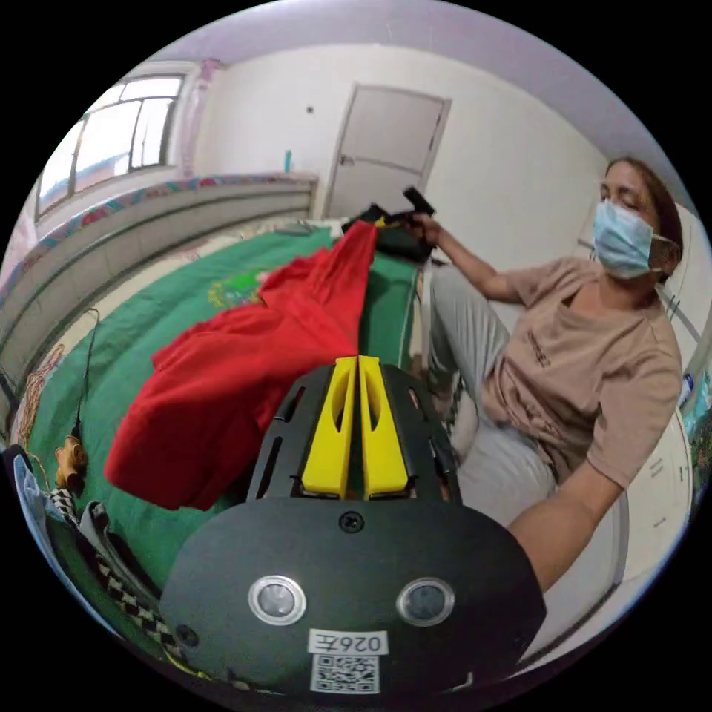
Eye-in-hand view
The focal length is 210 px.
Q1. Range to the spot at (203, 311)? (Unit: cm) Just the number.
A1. 37.7

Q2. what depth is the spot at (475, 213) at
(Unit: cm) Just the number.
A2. 176.7

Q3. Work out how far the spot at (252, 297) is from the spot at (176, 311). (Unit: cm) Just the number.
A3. 19.0

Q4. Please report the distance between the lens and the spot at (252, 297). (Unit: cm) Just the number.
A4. 44.2

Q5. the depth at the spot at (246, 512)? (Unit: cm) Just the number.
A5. 4.5

